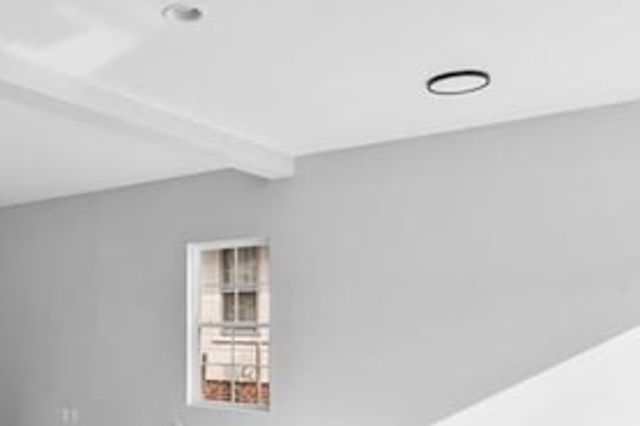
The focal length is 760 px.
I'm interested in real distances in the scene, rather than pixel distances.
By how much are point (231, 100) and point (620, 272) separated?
2469 millimetres

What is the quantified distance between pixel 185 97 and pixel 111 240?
9.43ft

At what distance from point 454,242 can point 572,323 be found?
88 centimetres

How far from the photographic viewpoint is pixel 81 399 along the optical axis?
6.85 metres

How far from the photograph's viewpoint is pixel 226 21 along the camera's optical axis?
340 centimetres

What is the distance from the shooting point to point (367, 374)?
5477 mm

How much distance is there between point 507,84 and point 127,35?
2095 millimetres

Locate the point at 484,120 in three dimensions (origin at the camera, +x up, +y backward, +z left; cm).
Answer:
(55, -521, -100)

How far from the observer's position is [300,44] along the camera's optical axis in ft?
12.2

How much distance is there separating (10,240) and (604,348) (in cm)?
562

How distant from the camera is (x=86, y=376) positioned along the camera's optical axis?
686 centimetres

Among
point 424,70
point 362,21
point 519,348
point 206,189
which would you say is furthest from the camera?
point 206,189

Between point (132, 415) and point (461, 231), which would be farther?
point (132, 415)

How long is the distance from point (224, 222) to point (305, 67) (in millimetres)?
2507

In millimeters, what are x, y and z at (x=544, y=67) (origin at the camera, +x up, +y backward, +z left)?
(701, -4242, -1088)

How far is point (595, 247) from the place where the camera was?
192 inches

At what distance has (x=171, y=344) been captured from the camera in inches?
254

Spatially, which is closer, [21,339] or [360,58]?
[360,58]

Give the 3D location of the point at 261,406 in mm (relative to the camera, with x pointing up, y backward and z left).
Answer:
(-1562, -6028, 473)

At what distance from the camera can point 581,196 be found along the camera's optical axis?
4975mm

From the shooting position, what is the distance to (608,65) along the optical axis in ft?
14.0

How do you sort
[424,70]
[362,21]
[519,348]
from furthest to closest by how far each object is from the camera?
1. [519,348]
2. [424,70]
3. [362,21]
